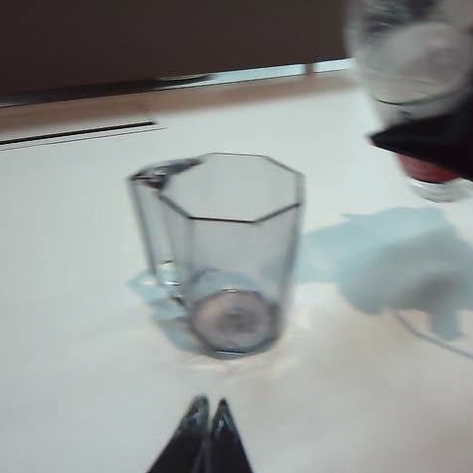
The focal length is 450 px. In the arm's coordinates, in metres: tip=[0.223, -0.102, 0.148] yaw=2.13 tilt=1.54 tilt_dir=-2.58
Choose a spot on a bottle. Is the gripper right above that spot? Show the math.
Bottle: pixel (417, 59)
Going straight down, the gripper lands: below the image
Gap right in the image ≈ 0.090 m
Gap up in the image ≈ 0.187 m
Image right, in the arm's axes = (cos(yaw), sin(yaw)) = (cos(2.13), sin(2.13)) = (-0.531, 0.848)
Image up, in the arm's axes = (-sin(yaw), cos(yaw)) = (-0.848, -0.531)
Move = gap right · image right + gap up · image up = 0.090 · (-0.531, 0.848) + 0.187 · (-0.848, -0.531) = (-0.206, -0.023) m
New position = tip + move = (0.223, -0.102) + (-0.206, -0.023) = (0.017, -0.125) m
Distance to move = √((-0.206)² + (-0.023)²) = 0.207 m
Lined up (within 0.02 m)? 0.207 ≥ 0.02, so no
